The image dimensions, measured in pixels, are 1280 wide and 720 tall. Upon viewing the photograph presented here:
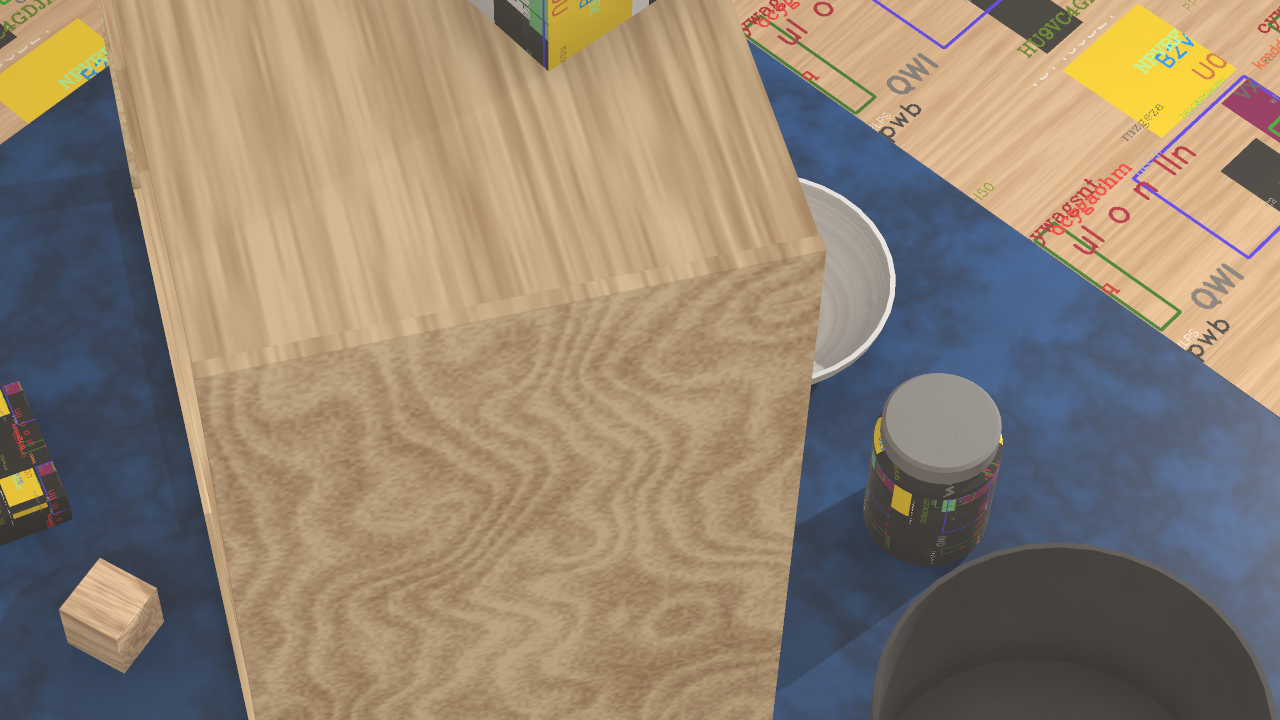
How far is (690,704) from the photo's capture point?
4.658 feet

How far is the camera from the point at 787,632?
5.408 ft

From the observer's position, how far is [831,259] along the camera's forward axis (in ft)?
5.835

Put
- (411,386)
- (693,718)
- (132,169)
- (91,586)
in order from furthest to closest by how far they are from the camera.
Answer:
(132,169), (91,586), (693,718), (411,386)

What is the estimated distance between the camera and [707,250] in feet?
3.758

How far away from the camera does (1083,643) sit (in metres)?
1.618

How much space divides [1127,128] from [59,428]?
134.0cm

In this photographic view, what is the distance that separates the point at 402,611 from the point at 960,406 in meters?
0.438

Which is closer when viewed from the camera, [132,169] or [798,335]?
[798,335]

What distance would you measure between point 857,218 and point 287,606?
607mm

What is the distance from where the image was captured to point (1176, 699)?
160.7 centimetres

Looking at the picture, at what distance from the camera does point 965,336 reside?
1763mm

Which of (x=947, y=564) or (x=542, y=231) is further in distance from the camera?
(x=947, y=564)

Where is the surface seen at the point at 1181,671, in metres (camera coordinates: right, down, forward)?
(0.284, 0.163, 1.586)

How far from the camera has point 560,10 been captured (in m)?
1.170

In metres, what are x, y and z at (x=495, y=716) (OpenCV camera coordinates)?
(-0.066, 0.162, 1.379)

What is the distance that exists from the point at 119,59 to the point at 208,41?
0.341 m
